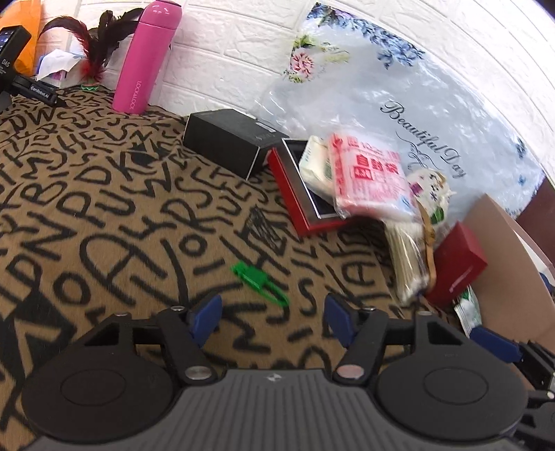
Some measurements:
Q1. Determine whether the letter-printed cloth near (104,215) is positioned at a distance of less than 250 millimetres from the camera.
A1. Yes.

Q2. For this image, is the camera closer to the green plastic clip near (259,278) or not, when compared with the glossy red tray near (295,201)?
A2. Yes.

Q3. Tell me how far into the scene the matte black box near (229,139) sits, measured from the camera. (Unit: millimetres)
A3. That's 268 millimetres.

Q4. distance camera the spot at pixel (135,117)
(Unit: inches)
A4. Roughly 12.3 inches.

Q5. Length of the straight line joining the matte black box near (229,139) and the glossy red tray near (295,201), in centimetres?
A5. 10.4 centimetres

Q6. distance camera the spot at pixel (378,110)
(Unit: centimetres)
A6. The spot at pixel (378,110) sits about 31.0 centimetres away.

